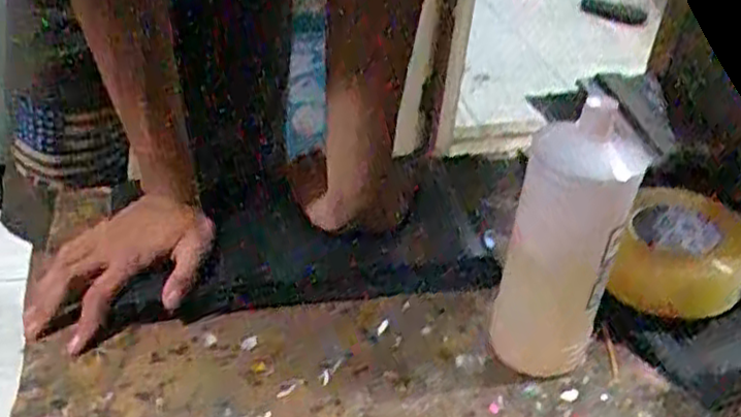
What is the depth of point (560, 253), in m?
0.557
